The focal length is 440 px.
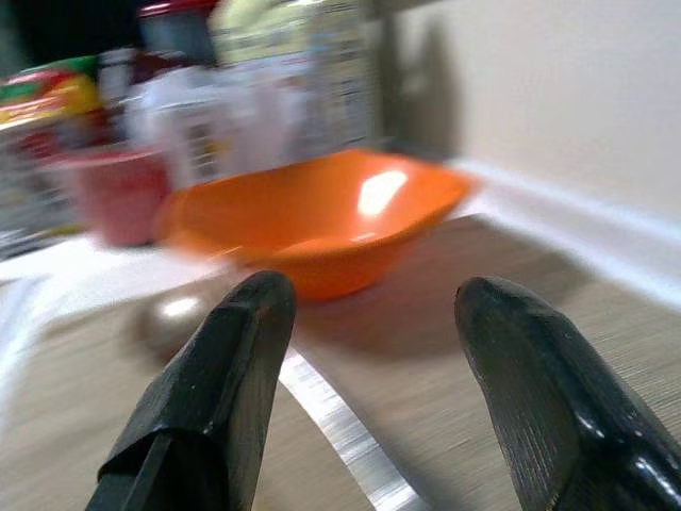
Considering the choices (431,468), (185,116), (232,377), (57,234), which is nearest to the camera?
(232,377)

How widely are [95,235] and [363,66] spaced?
0.991 feet

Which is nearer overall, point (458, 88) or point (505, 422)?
point (505, 422)

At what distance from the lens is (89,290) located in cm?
32.7

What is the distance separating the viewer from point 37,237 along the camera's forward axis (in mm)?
434

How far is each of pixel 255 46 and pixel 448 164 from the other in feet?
0.71

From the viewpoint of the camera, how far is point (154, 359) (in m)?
0.23

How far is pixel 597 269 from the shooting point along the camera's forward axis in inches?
10.08

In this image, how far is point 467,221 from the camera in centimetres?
34.2

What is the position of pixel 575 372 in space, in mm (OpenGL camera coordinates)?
(33, -17, -62)

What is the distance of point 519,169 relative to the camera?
33.7 cm

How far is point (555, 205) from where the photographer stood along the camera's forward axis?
0.30 m

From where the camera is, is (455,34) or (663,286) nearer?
(663,286)

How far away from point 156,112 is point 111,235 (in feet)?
0.41

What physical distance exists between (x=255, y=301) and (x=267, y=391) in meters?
0.02

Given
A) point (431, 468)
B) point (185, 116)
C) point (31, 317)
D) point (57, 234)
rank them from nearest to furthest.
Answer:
point (431, 468) < point (31, 317) < point (185, 116) < point (57, 234)

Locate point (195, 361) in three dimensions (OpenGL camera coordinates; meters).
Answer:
(-0.023, -0.016, -0.066)

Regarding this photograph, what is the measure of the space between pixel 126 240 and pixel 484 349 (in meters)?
0.38

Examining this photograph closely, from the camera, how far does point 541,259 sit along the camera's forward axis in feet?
0.91

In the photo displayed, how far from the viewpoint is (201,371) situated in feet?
0.21

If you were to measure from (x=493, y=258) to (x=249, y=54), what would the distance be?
11.88 inches

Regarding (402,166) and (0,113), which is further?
(0,113)

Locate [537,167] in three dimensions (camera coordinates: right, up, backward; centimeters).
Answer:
(14.3, 6.6, -31.8)
